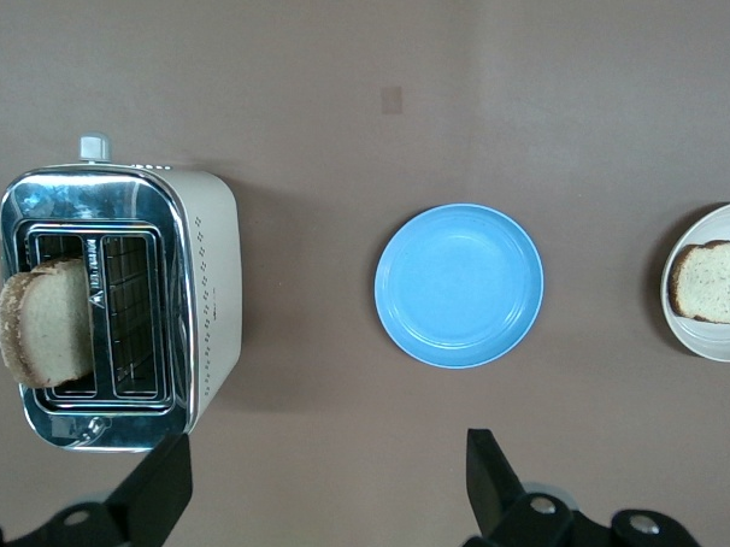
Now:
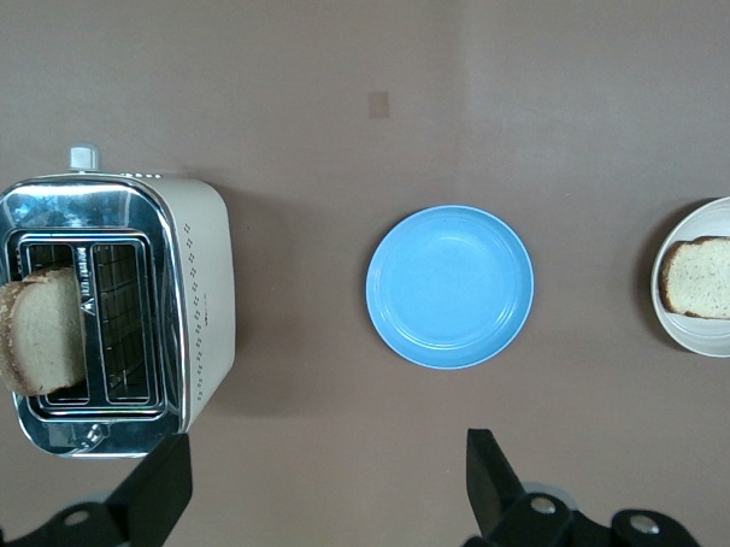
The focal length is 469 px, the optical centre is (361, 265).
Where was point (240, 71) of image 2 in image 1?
[252, 63]
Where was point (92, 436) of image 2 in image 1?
[93, 427]
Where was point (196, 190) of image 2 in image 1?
[207, 183]
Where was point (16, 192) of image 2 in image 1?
[25, 181]
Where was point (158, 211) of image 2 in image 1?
[170, 203]
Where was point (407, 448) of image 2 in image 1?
[412, 447]
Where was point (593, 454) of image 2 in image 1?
[597, 456]
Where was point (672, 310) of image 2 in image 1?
[681, 313]
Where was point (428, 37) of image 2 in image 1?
[443, 33]
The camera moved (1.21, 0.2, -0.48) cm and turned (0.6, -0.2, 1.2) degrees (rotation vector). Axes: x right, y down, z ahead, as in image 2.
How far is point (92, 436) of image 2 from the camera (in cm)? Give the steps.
In image 1: (93, 427)
Lens distortion: small
Without the rotation = (93, 427) rotated by (-0.6, 0.2, -1.2) degrees = (98, 438)
Shift in x = 98 - 92 = 6 px, too small to triangulate
Estimated depth ≈ 40.8 cm
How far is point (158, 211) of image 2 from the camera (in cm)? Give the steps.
In image 1: (170, 203)
Lens distortion: small
Without the rotation = (170, 203) rotated by (-0.6, 0.2, -1.2) degrees = (171, 212)
Shift in x = 171 - 158 = 13 px
Pixels from centre = 171 - 361 = -190 px
Depth = (focal length · move right - pixels from centre · move ahead) / shift = (469 · 1.21 - (-190) · (-0.48)) / 13 = (567.49 - 91.2) / 13 = 476.29 / 13 = 36.6 cm
